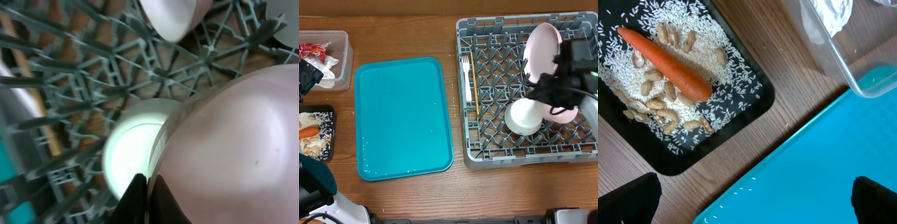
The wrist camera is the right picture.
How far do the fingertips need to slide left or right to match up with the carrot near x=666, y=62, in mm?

left by 110 mm

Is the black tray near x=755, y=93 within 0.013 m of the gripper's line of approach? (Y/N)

N

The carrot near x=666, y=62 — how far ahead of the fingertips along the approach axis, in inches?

6.9 in

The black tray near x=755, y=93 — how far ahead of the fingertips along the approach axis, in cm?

19.3 cm

